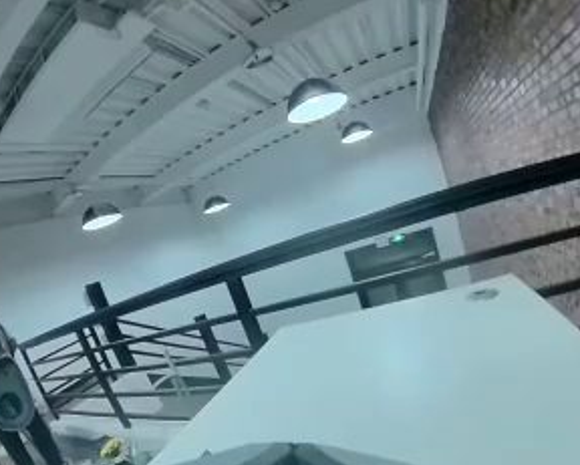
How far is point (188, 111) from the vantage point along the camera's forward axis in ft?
13.20

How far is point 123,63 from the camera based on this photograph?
231.6 cm

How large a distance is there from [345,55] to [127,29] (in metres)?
2.97

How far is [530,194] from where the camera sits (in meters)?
1.82

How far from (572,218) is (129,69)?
3.33m

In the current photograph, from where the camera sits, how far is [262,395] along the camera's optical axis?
0.46 metres

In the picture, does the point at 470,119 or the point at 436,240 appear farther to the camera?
the point at 436,240

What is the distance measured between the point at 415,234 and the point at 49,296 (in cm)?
677.9

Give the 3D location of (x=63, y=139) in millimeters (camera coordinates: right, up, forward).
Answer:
(-2686, 1208, 3203)

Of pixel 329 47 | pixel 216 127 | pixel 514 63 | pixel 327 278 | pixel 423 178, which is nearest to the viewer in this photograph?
pixel 514 63

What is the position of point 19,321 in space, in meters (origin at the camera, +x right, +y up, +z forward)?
(-3.786, -1.057, 3.293)

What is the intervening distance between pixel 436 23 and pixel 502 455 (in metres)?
3.46

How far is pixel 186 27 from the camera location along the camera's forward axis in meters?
2.44

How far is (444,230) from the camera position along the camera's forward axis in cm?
599.7

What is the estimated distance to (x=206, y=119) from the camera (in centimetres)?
449.8

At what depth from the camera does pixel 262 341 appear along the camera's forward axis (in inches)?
49.91

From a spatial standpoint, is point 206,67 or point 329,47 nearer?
point 206,67

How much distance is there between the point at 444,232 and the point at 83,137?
21.048ft

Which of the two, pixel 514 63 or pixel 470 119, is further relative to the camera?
pixel 470 119

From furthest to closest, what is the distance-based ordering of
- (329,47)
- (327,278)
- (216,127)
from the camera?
1. (327,278)
2. (216,127)
3. (329,47)

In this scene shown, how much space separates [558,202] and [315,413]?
1884mm

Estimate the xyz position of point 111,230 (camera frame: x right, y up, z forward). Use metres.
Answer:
(-3.220, 0.126, 5.126)

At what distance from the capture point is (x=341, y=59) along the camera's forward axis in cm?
400.5
